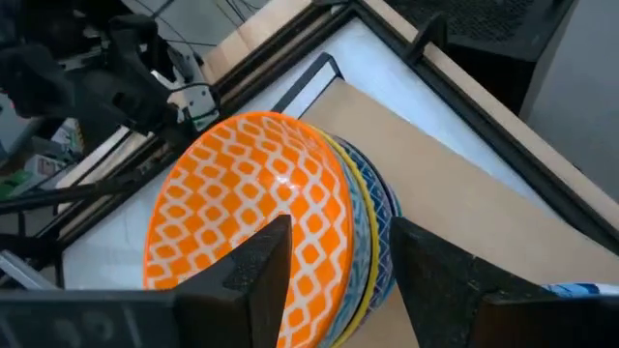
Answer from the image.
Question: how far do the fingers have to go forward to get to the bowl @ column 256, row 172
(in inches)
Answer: Roughly 4 in ahead of the tips.

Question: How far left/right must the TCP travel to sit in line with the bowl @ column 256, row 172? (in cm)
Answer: 5 cm to the left, more or less.

